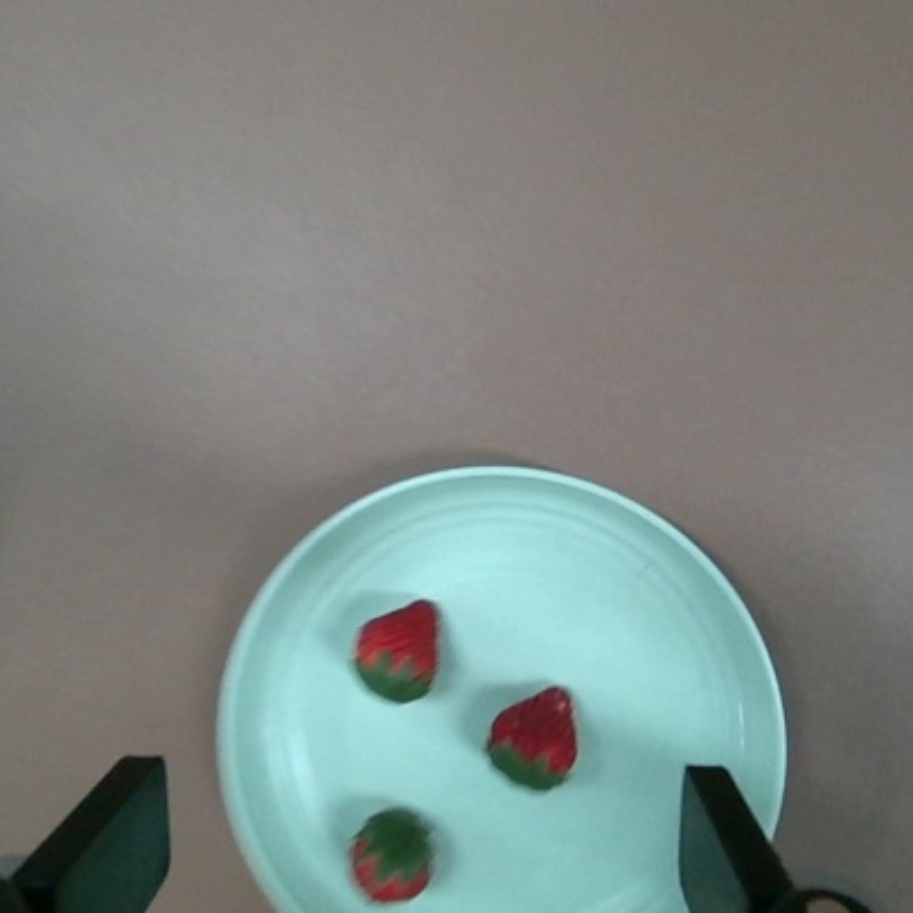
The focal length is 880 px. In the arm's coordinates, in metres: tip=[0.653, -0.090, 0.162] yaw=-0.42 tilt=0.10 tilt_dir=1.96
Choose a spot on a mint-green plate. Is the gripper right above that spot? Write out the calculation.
Mint-green plate: at (551, 911)
Spot straight below the gripper: (486, 642)
Gap right in the picture ≈ 0.023 m
Gap up in the picture ≈ -0.101 m
Picture right, in the arm's axes = (cos(yaw), sin(yaw)) = (cos(-0.42), sin(-0.42)) = (0.913, -0.408)
Picture up, in the arm's axes = (-sin(yaw), cos(yaw)) = (0.408, 0.913)
Move = gap right · picture right + gap up · picture up = 0.023 · (0.913, -0.408) + (-0.101) · (0.408, 0.913) = (-0.020, -0.102) m
Goal = tip + move = (0.653, -0.090) + (-0.020, -0.102) = (0.633, -0.192) m
Distance to move = √((-0.020)² + (-0.102)²) = 0.104 m
Lined up (within 0.02 m)? 0.104 ≥ 0.02, so no
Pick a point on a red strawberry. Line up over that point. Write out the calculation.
Red strawberry: at (530, 738)
Spot straight below the gripper: (486, 642)
Gap right in the picture ≈ 0.017 m
Gap up in the picture ≈ -0.028 m
Picture right, in the arm's axes = (cos(yaw), sin(yaw)) = (cos(-0.42), sin(-0.42)) = (0.913, -0.408)
Picture up, in the arm's axes = (-sin(yaw), cos(yaw)) = (0.408, 0.913)
Move = gap right · picture right + gap up · picture up = 0.017 · (0.913, -0.408) + (-0.028) · (0.408, 0.913) = (0.004, -0.033) m
Goal = tip + move = (0.653, -0.090) + (0.004, -0.033) = (0.657, -0.123) m
Distance to move = √(0.004² + (-0.033)²) = 0.033 m
Lined up to begin with (within 0.02 m)? 0.033 ≥ 0.02, so no
